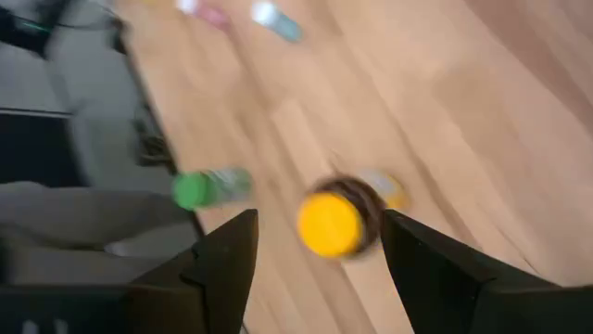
If the bottle at pixel x=207, y=188 were pushed sideways toward the image's nearest edge, would it go right or left?

left

If the camera turned toward the bottle at pixel x=207, y=188 and badly overshot, from which edge of the view would the bottle at pixel x=207, y=188 leave, left or right?

right

